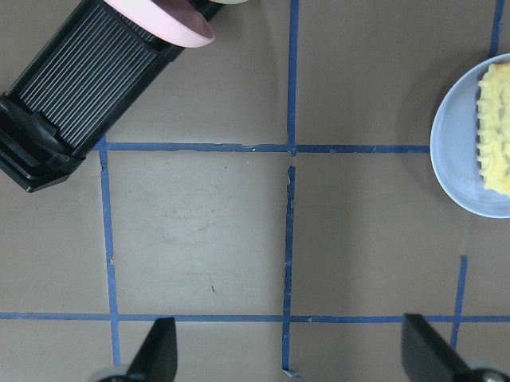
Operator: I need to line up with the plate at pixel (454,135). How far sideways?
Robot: Right 0.23 metres.
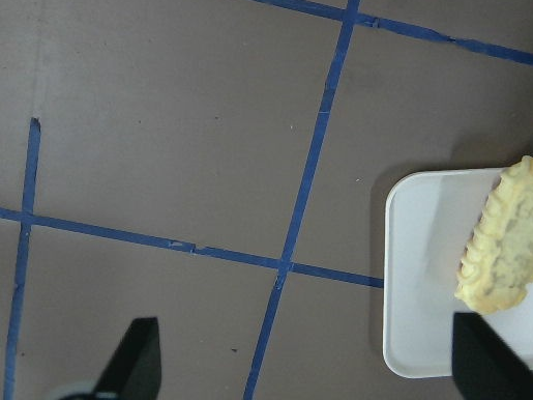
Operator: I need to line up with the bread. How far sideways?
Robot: Right 0.21 metres.
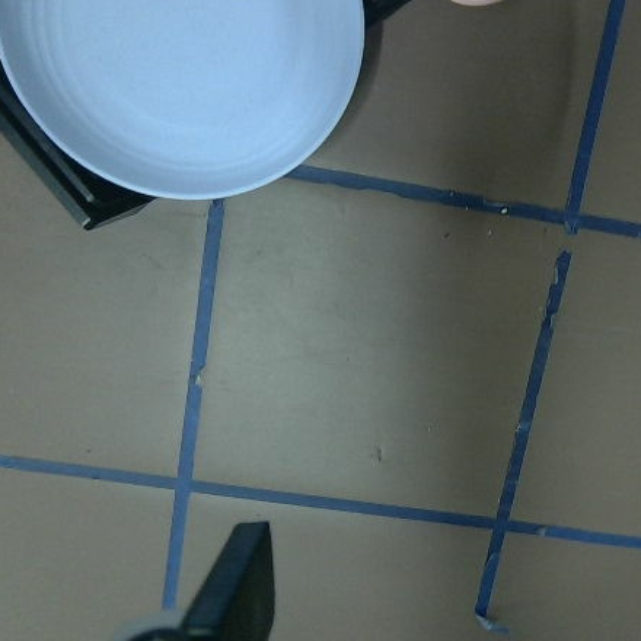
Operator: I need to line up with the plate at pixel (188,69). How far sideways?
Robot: Left 0.16 metres.
